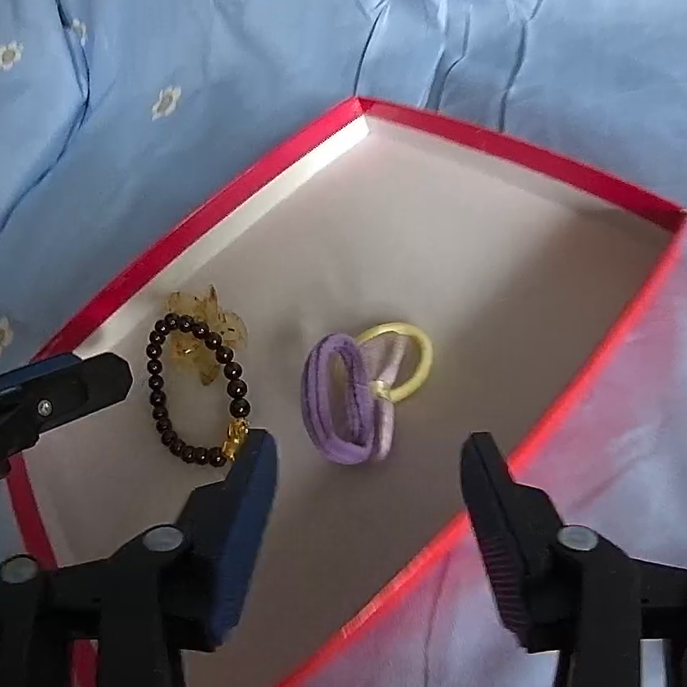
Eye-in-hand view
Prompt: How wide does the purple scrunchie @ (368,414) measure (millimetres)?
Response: 32 mm.

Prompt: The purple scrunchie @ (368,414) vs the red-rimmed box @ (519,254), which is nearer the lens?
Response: The purple scrunchie.

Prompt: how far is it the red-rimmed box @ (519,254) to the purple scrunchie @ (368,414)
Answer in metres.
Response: 0.099 m.

